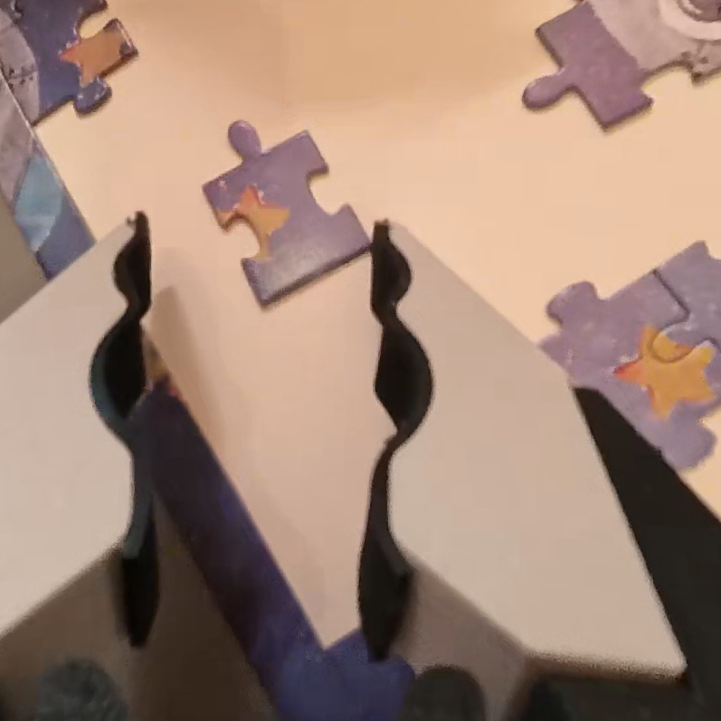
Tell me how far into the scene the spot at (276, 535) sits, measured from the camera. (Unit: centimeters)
15.0 cm
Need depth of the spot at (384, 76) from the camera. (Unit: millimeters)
159 mm
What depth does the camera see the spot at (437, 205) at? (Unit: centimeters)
15.6 cm
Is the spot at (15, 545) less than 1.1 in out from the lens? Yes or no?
no
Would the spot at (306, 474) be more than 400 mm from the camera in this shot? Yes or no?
no
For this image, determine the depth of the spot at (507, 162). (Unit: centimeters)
15.6 cm
